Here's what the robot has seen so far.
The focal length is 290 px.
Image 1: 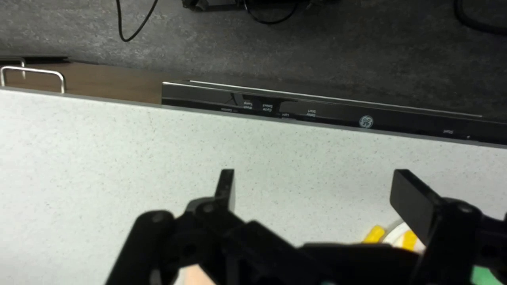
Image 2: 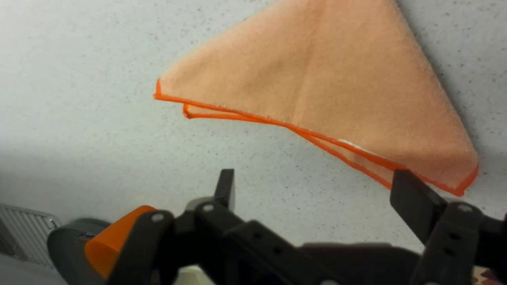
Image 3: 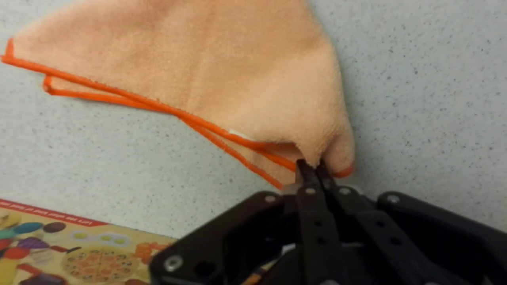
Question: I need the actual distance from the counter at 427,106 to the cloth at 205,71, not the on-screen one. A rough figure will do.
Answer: 16 cm

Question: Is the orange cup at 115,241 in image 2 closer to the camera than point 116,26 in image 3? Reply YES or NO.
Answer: NO

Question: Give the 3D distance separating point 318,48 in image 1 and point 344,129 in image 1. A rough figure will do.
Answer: 89 cm

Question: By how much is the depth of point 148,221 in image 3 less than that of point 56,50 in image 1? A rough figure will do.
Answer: 99 cm

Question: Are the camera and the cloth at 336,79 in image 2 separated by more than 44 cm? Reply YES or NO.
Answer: NO

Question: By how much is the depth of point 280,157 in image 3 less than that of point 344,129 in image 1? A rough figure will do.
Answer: 19 cm

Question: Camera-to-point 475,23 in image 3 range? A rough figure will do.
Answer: 18 cm

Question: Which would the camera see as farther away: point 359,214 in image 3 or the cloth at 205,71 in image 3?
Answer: the cloth at 205,71 in image 3

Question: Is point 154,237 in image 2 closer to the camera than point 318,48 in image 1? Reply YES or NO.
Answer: YES

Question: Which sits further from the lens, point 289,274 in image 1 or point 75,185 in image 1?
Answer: point 75,185 in image 1

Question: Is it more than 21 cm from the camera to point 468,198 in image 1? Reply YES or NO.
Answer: YES

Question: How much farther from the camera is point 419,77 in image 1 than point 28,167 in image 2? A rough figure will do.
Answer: 74 cm

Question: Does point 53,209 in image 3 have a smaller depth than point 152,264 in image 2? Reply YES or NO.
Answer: NO

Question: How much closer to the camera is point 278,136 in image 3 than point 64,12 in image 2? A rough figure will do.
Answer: 11 cm

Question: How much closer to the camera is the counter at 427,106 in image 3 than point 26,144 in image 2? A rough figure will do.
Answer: 24 cm

